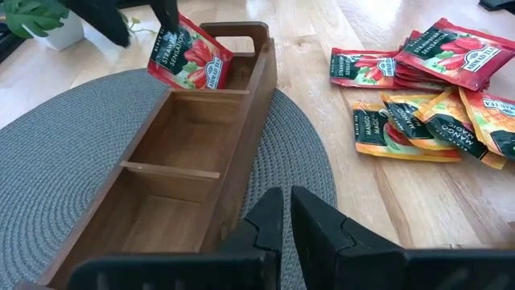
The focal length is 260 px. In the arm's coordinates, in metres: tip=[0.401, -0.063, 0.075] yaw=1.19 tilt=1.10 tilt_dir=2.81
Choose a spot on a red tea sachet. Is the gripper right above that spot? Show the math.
Red tea sachet: at (190, 59)
Spot straight below the gripper: (288, 259)
Error right in the picture ≈ -0.074 m
Error up in the picture ≈ 0.152 m
Picture right, in the arm's axes = (cos(yaw), sin(yaw)) = (cos(1.19), sin(1.19)) = (0.372, 0.928)
Picture up, in the arm's axes = (-sin(yaw), cos(yaw)) = (-0.928, 0.372)
Move = error right × picture right + error up × picture up = -0.074 × (0.372, 0.928) + 0.152 × (-0.928, 0.372) = (-0.169, -0.012) m
New position = tip + move = (0.401, -0.063) + (-0.169, -0.012) = (0.232, -0.075) m
Length of the move = √((-0.169)² + (-0.012)²) = 0.169 m
Lined up (within 0.02 m)? 0.169 ≥ 0.02, so no
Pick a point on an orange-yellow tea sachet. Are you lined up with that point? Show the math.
Orange-yellow tea sachet: at (491, 109)
Spot straight below the gripper: (288, 259)
Error right in the picture ≈ 0.164 m
Error up in the picture ≈ 0.098 m
Picture right, in the arm's axes = (cos(yaw), sin(yaw)) = (cos(1.19), sin(1.19)) = (0.372, 0.928)
Picture up, in the arm's axes = (-sin(yaw), cos(yaw)) = (-0.928, 0.372)
Move = error right × picture right + error up × picture up = 0.164 × (0.372, 0.928) + 0.098 × (-0.928, 0.372) = (-0.030, 0.189) m
New position = tip + move = (0.401, -0.063) + (-0.030, 0.189) = (0.371, 0.126) m
Length of the move = √((-0.030)² + 0.189²) = 0.191 m
Lined up (within 0.02 m)? 0.191 ≥ 0.02, so no
